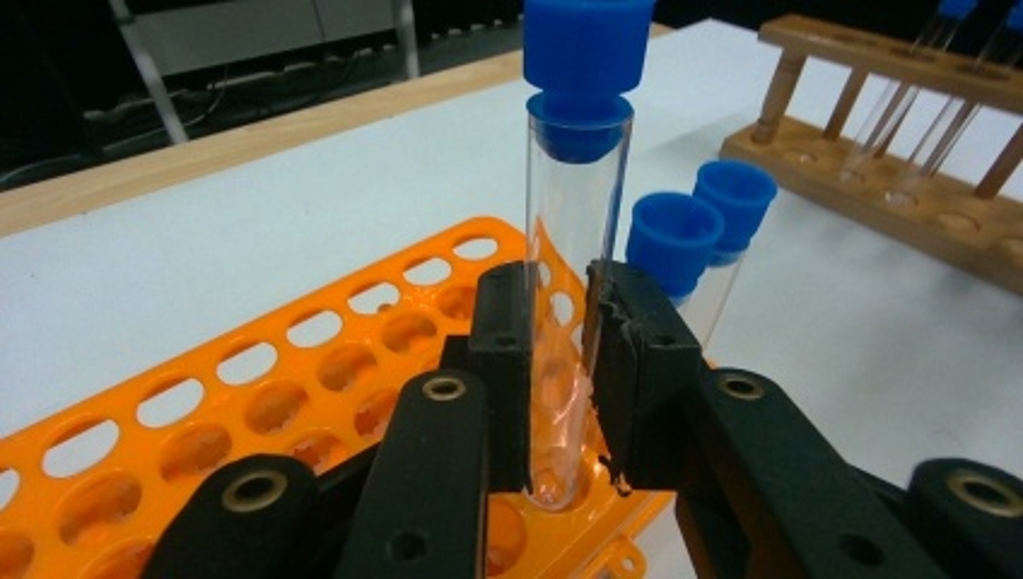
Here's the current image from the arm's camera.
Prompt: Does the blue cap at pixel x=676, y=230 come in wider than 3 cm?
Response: No

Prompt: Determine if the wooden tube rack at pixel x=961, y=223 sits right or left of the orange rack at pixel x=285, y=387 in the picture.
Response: right

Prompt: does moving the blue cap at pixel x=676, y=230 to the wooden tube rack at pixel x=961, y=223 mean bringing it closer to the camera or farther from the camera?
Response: farther

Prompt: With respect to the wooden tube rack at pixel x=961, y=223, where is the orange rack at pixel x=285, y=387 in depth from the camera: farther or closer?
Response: closer

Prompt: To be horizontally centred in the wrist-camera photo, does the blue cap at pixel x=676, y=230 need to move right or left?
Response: left

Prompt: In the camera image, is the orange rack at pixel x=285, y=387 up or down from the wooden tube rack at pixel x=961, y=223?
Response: down

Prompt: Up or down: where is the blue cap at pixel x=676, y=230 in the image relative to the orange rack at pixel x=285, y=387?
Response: up

